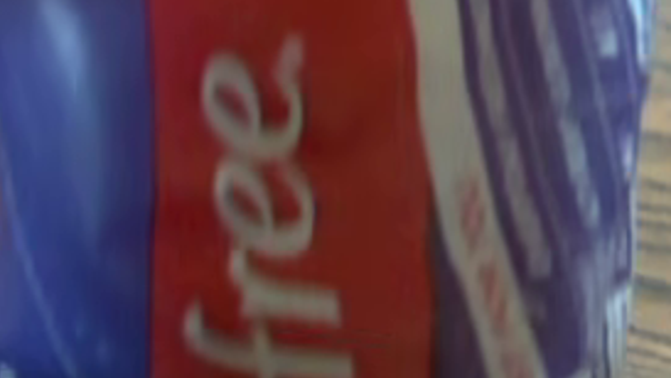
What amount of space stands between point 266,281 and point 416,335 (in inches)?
0.49

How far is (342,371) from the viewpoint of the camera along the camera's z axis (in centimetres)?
6.4

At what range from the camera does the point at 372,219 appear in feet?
0.202

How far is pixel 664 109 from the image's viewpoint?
164 millimetres

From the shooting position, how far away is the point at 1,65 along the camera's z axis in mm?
60

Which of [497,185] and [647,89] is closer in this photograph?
[497,185]

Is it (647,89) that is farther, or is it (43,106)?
(647,89)

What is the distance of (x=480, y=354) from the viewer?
67 mm

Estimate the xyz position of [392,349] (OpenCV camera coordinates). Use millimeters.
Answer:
(4, 12, 64)

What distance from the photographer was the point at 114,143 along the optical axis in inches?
2.35

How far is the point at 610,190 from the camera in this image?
0.165 meters

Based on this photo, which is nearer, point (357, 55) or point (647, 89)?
point (357, 55)

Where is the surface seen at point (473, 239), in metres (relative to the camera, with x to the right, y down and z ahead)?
(0.011, 0.004, 0.065)

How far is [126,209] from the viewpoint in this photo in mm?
61

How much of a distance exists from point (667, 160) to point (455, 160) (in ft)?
0.388

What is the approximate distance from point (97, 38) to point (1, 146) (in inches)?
0.50

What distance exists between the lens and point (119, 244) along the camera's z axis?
61mm

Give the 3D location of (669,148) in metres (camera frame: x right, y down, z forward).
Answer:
(0.065, -0.008, 0.167)

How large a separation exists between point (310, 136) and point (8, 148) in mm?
24
